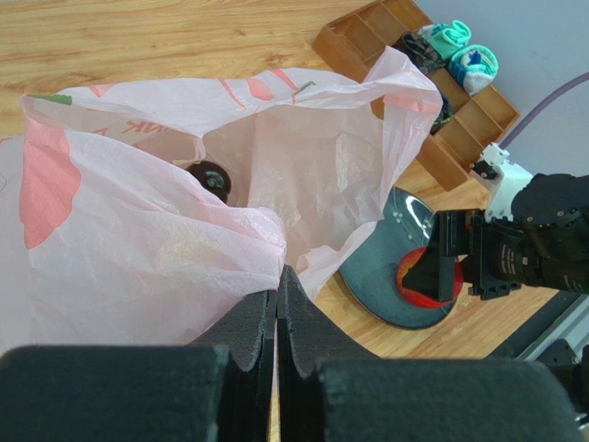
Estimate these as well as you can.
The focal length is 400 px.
Q: In this image, is pixel (37, 67) over 100 cm away from the camera? Return a boolean.
A: false
Q: In this image, is pixel (389, 238) over 30 cm away from the camera? Return a boolean.
A: true
Q: In this image, is pixel (470, 58) over 41 cm away from the camera? Return a boolean.
A: true
Q: In this image, is pixel (426, 347) over 32 cm away from the camera? Return a boolean.
A: true
Q: In this image, is pixel (575, 154) over 52 cm away from the camera? Return a boolean.
A: true
